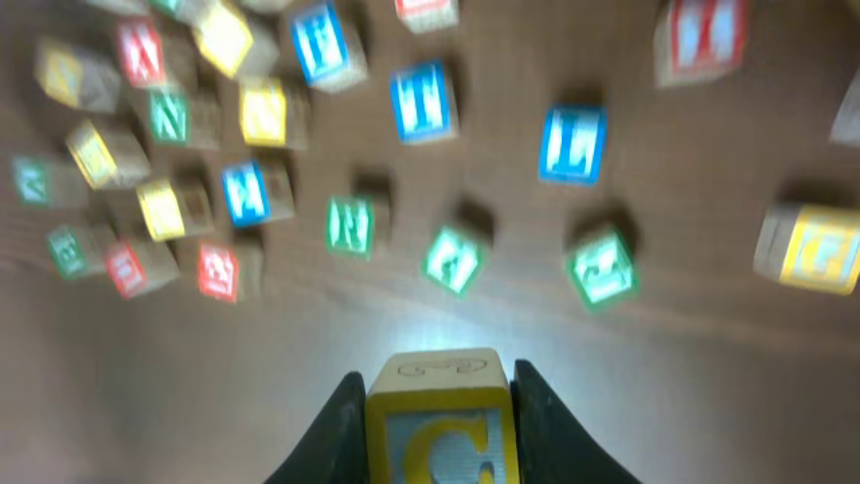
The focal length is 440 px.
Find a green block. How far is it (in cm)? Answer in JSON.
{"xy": [598, 262], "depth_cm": 22.8}
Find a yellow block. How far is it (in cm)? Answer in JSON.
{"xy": [440, 405], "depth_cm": 8.2}
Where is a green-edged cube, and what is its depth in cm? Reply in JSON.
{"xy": [351, 226], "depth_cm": 26.2}
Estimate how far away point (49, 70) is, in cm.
30.4
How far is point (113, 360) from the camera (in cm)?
37.3
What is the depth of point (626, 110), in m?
0.241
